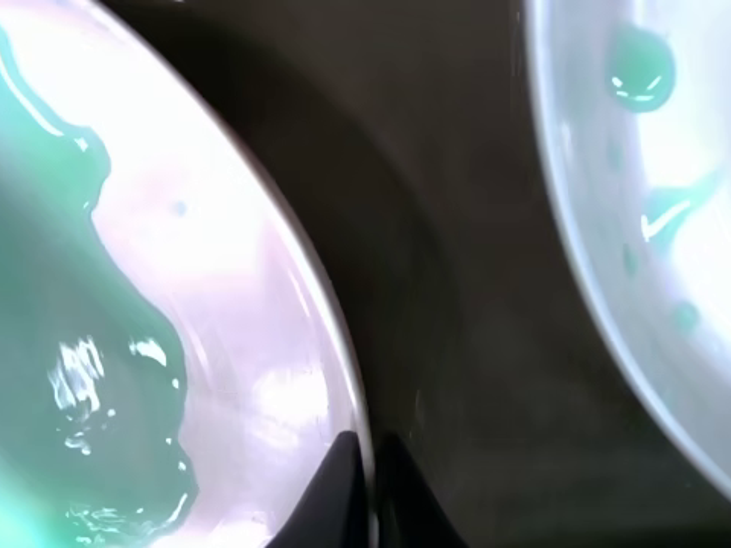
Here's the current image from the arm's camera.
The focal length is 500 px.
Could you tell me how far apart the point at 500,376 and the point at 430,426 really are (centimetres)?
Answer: About 1.9 cm apart.
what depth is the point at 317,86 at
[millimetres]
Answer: Roughly 88 mm.
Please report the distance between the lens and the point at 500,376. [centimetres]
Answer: Roughly 9.6 cm.
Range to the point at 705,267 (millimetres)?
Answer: Its depth is about 81 mm.
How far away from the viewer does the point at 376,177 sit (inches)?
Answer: 3.6 in or so.
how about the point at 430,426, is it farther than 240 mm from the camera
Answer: No
